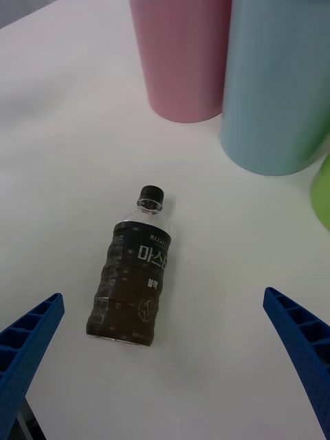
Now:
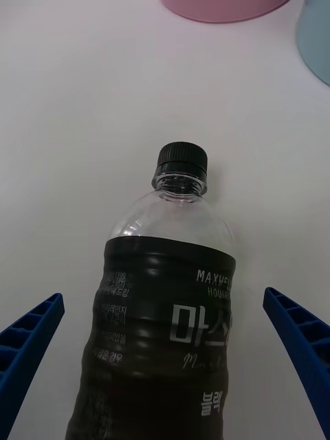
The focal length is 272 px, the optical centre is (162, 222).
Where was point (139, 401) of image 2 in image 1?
[124, 277]
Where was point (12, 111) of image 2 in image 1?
[61, 161]
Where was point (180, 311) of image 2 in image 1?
[142, 248]
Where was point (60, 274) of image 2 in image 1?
[86, 249]
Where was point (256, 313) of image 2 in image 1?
[184, 268]
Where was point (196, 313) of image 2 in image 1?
[148, 249]
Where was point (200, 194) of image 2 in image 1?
[159, 210]
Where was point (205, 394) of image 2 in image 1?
[150, 279]
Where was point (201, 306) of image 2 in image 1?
[151, 247]
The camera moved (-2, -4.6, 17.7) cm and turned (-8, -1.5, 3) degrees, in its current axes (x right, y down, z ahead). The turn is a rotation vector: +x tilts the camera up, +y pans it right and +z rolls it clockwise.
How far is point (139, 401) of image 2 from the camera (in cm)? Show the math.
Same point in image 1: (124, 277)
Lens distortion: too large to triangulate
Estimated depth ≈ 9.7 cm
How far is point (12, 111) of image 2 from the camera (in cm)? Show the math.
Same point in image 1: (61, 161)
Lens distortion: small
Without the rotation = (61, 161) rotated by (8, 1.5, -3) degrees = (61, 126)
Disparity in x = 61 - 12 = 49 px
Pixels from centre = 61 - 162 = -101 px
Depth = (focal length × move right - pixels from centre × move ahead) / disparity = (272 × (-2) - (-101) × 17.7) / 49 = (-544 - (-1787.7)) / 49 = 1243.7 / 49 = 25.4 cm
